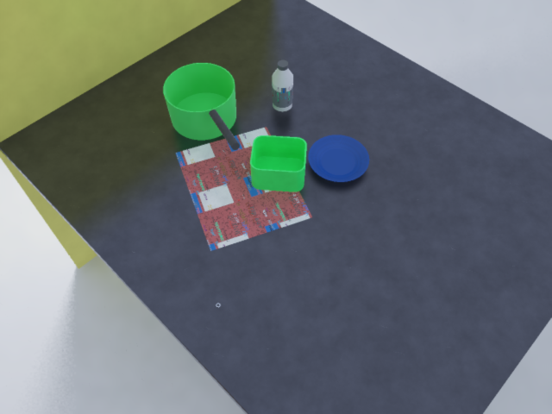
Query: From where this photo was taken, how far away is the plate at (338, 158) (feet)?
Result: 4.7 feet.
Query: Is the pot at (202, 96) less than 2.1 feet out from the lens? (Y/N)
Result: N.
Query: How far is the plate at (338, 158) away from the pot at (202, 96) (feet)?
Result: 1.5 feet.
Query: From the camera, how far is the bin at (278, 159) (feet)?
Result: 4.7 feet.
